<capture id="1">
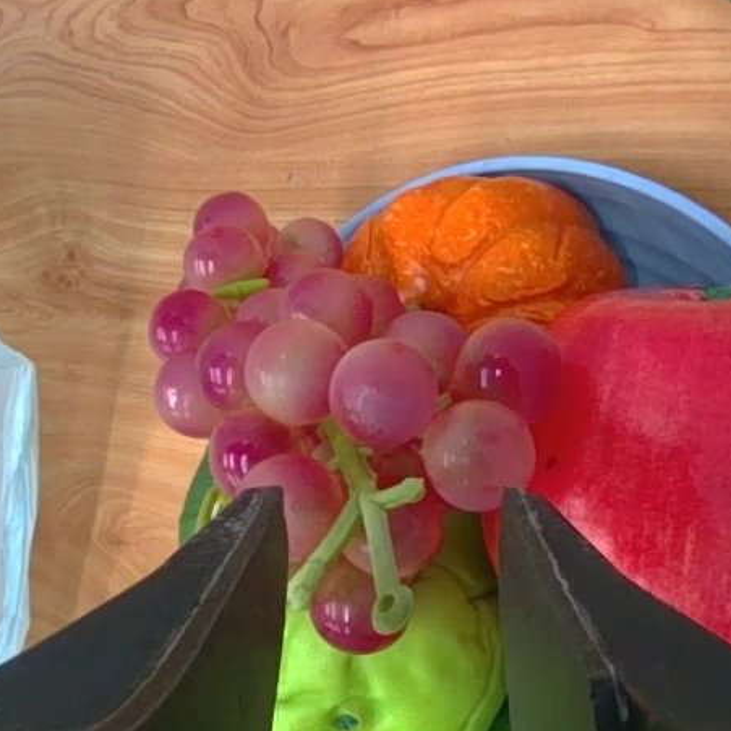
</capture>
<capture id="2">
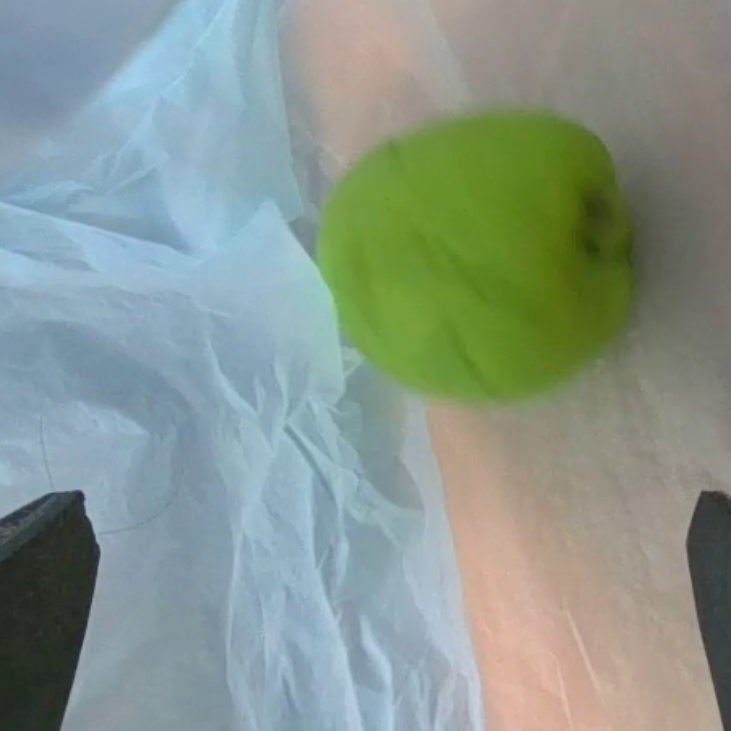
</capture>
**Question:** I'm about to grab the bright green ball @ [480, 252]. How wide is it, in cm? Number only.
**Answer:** 6.9

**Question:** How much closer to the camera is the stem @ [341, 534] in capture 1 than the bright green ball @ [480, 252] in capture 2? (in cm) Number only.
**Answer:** 5.5

